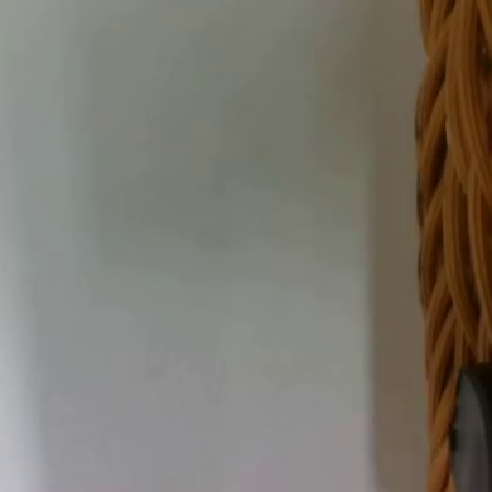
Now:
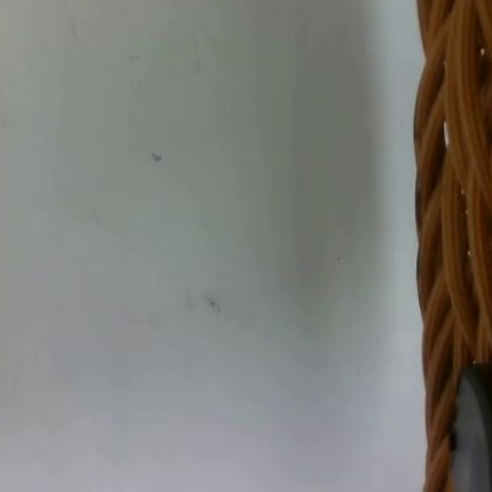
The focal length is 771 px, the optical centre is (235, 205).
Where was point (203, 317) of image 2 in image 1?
hidden
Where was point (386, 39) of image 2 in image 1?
out of view
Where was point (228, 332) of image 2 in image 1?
hidden
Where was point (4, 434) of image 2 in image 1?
out of view
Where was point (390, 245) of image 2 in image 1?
out of view
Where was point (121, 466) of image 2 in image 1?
out of view
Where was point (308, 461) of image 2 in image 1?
out of view
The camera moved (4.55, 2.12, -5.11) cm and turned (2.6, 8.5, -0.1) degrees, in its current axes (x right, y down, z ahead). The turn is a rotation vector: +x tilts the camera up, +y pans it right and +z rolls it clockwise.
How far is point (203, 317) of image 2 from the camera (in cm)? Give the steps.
Same point in image 1: hidden, so can't triangulate
Depth: about 29.4 cm
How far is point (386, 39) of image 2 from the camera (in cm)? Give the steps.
Same point in image 1: out of view, so can't triangulate
Depth: about 33.9 cm
